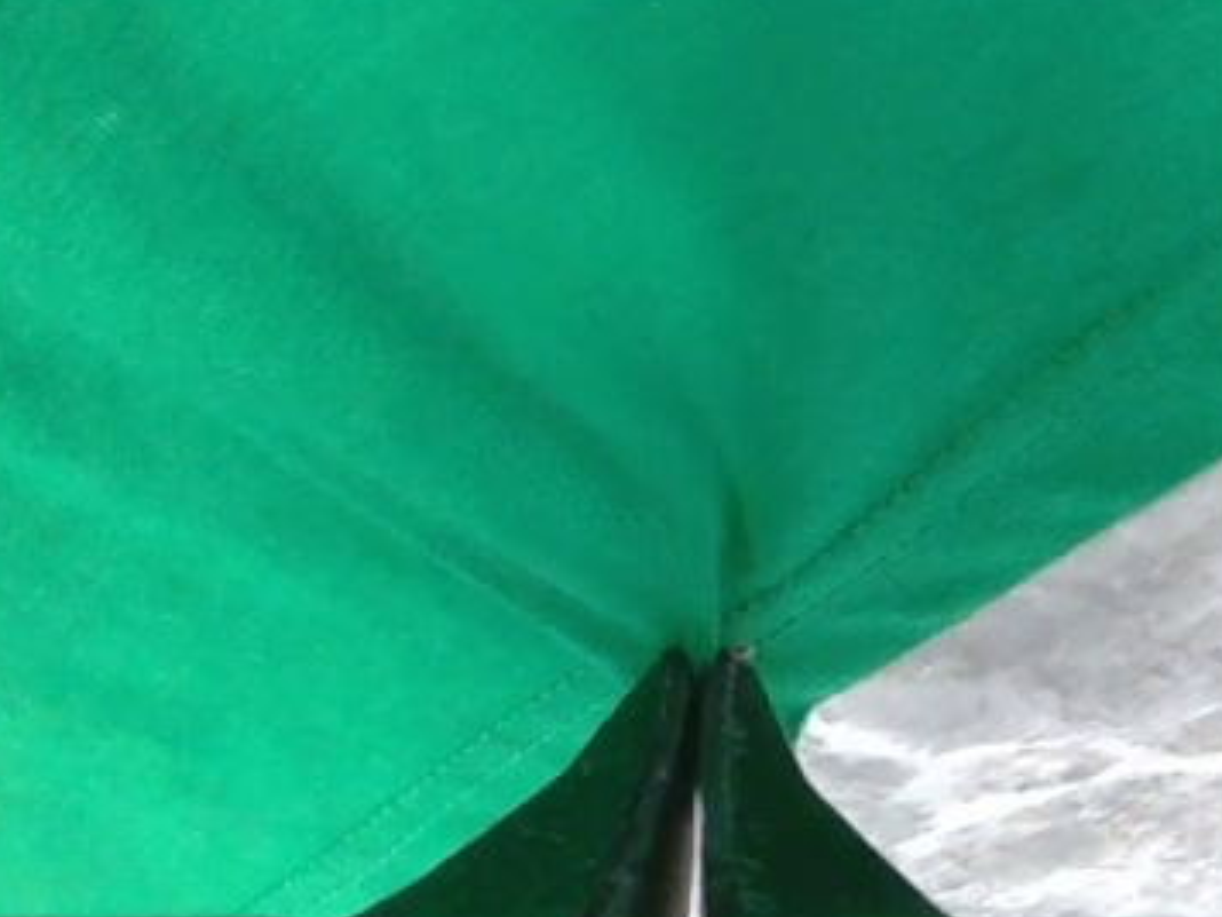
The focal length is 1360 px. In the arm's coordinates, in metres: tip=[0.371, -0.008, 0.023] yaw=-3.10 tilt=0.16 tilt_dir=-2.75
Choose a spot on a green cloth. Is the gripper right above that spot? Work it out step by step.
Green cloth: at (327, 228)
Where the gripper would land: (691, 636)
Offset right in the image ~ -0.028 m
Offset up in the image ~ 0.059 m
Image right, in the arm's axes = (cos(yaw), sin(yaw)) = (cos(-3.10), sin(-3.10)) = (-0.999, -0.042)
Image up, in the arm's axes = (-sin(yaw), cos(yaw)) = (0.042, -0.999)
Move = offset right * image right + offset up * image up = -0.028 * (-0.999, -0.042) + 0.059 * (0.042, -0.999) = (0.030, -0.058) m
Target = tip + move = (0.371, -0.008) + (0.030, -0.058) = (0.401, -0.066) m
Length of the move = sqrt(0.030**2 + (-0.058)**2) = 0.065 m
Lined up (within 0.02 m)? 0.065 >= 0.02, so no
